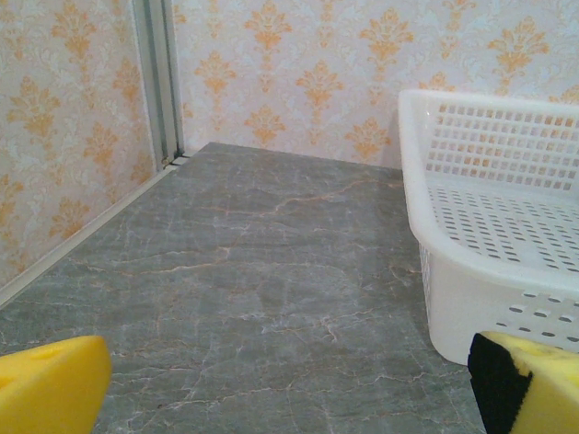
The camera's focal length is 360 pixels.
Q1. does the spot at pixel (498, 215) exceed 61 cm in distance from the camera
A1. Nope

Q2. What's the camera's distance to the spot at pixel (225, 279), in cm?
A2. 28.7 cm

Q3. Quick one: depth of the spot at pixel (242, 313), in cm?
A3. 25.8 cm

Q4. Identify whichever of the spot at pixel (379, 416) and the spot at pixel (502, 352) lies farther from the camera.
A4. The spot at pixel (379, 416)

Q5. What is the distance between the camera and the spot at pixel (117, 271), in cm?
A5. 28.6 cm

